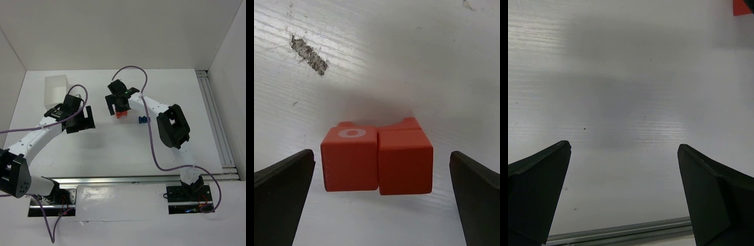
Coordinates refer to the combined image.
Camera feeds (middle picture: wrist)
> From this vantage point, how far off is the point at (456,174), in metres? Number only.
0.131
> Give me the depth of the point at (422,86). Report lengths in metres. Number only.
0.175
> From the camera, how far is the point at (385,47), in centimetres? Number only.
16.8
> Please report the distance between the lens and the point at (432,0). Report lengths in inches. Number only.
6.3
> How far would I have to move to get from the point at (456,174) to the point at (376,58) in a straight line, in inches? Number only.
3.7
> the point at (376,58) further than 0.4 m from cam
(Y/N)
N
